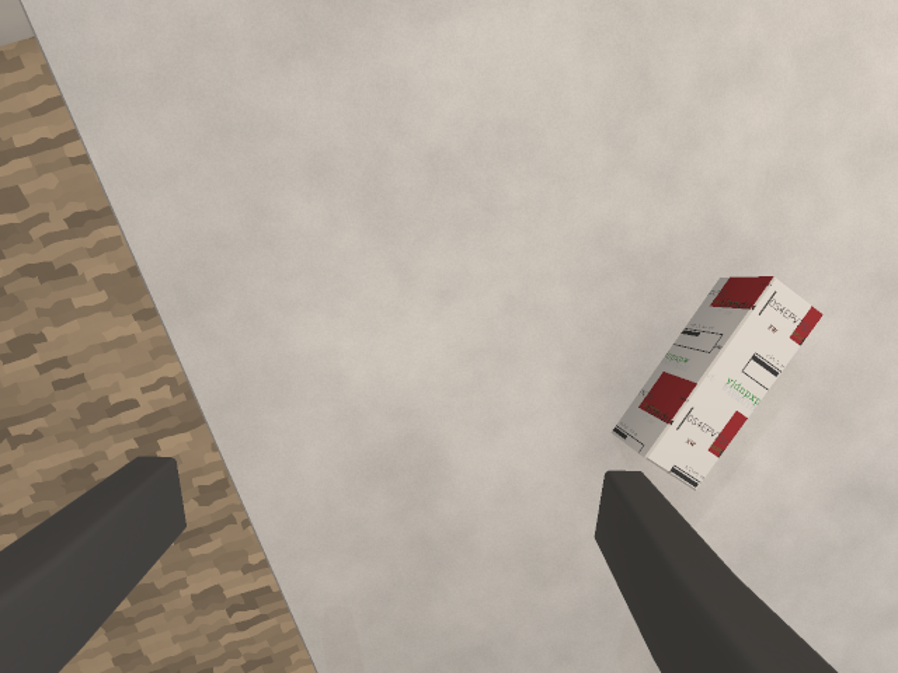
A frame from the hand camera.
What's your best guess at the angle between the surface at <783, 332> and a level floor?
0 degrees.
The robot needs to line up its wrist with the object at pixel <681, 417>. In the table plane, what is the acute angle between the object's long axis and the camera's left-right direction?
57 degrees.
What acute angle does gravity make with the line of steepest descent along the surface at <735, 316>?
1 degree.
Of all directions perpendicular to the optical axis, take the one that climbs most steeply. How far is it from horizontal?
9 degrees.
